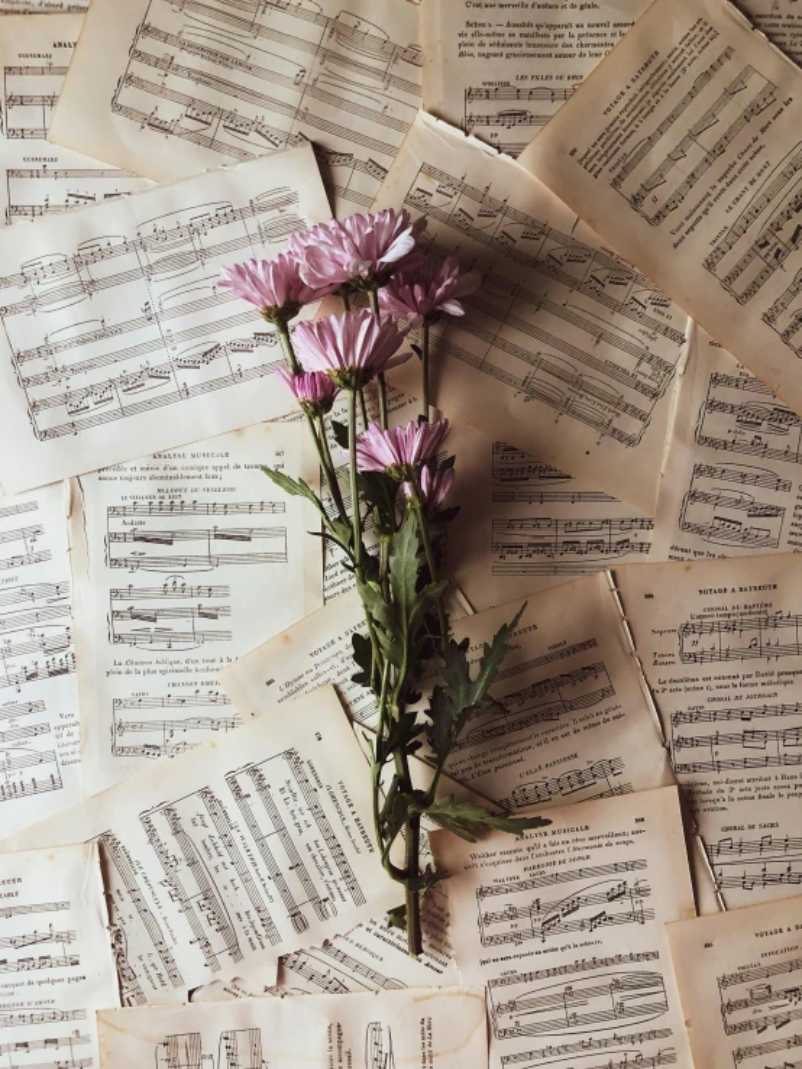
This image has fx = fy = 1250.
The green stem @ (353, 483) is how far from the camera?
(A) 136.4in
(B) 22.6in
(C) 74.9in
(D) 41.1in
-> (B) 22.6in
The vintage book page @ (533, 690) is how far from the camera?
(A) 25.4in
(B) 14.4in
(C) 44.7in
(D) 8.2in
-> (A) 25.4in
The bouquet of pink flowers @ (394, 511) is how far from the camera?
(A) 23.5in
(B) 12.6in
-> (A) 23.5in
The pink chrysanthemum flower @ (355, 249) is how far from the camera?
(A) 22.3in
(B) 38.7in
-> (A) 22.3in
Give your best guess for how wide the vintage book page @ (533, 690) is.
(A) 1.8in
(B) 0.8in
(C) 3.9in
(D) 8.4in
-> (C) 3.9in
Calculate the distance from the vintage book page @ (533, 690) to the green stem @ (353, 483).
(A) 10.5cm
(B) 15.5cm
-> (B) 15.5cm
